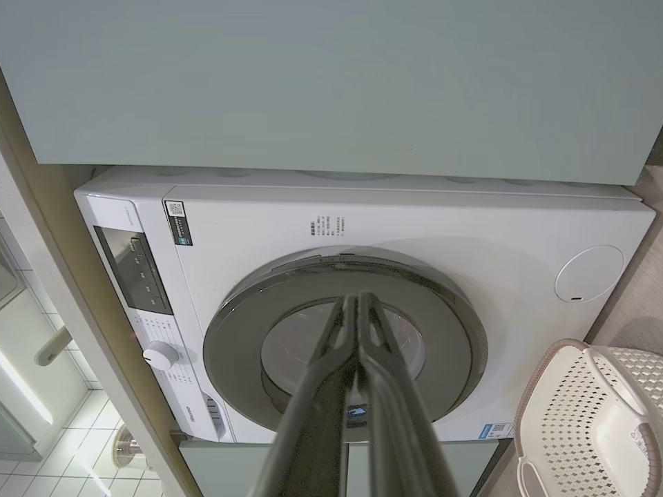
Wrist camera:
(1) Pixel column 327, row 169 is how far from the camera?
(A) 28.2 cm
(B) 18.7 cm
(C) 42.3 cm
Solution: C
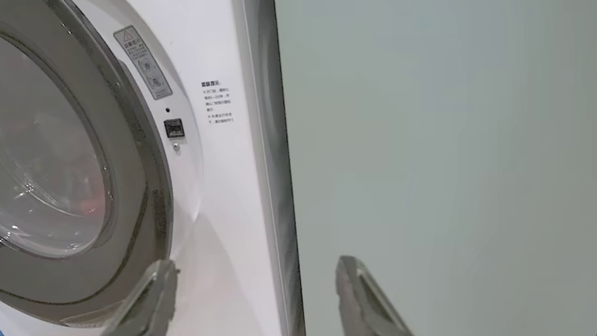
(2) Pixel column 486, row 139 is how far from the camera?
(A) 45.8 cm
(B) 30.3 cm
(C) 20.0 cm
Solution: A
